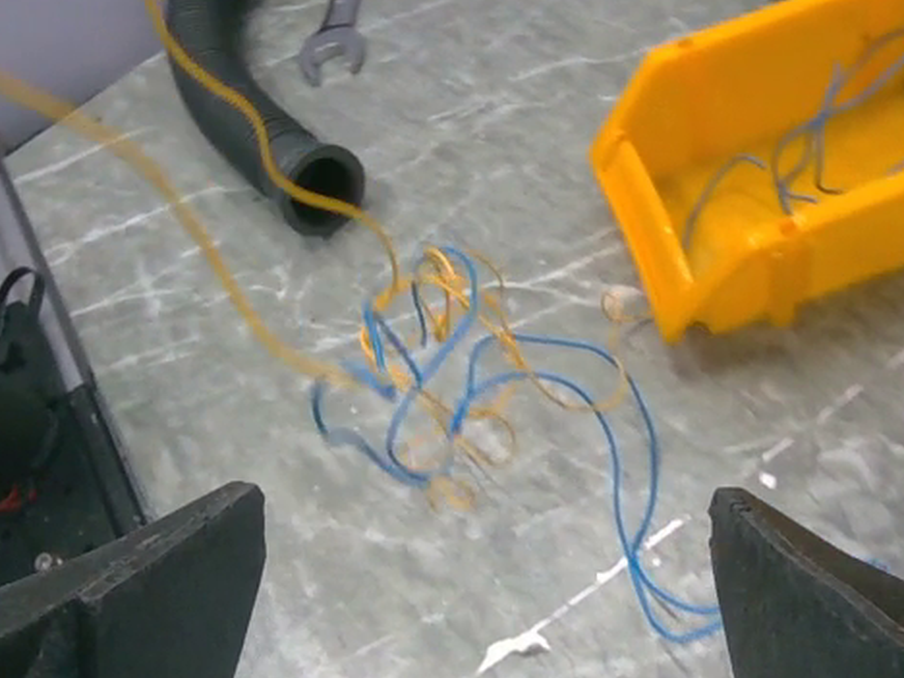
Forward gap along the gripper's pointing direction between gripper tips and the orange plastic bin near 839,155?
Something like 11.4 in.
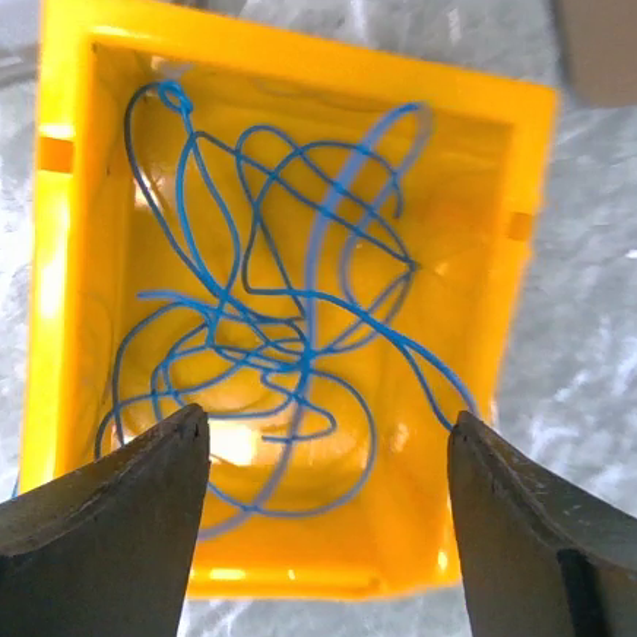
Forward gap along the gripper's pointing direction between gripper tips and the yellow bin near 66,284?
Something like 0.7 in.
